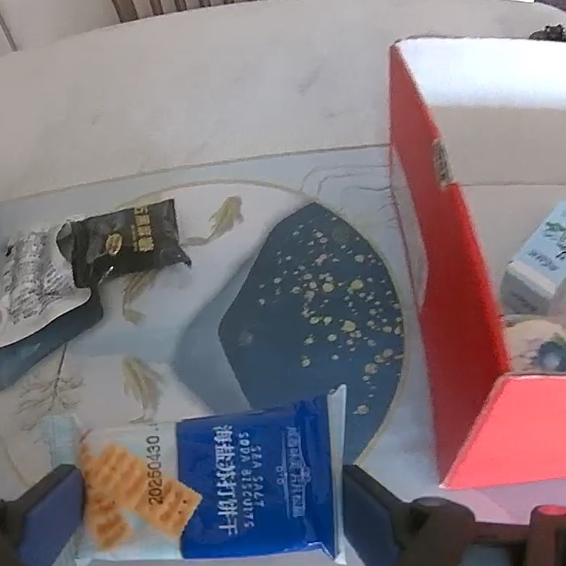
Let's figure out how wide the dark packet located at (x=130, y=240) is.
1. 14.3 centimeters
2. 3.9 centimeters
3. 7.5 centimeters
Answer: 2. 3.9 centimeters
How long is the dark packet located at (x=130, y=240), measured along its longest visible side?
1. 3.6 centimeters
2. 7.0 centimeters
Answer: 2. 7.0 centimeters
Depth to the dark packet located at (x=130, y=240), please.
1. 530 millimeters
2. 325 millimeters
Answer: 2. 325 millimeters
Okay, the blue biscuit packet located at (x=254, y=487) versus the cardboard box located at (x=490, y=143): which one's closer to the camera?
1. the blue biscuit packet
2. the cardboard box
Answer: 1. the blue biscuit packet
